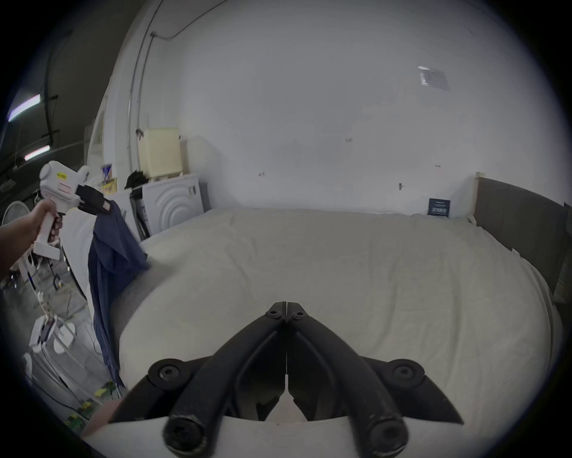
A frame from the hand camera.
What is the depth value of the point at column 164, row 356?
Somewhere near 21.8 centimetres.
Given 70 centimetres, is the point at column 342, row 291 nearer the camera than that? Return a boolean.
true
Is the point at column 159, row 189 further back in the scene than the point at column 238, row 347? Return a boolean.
true
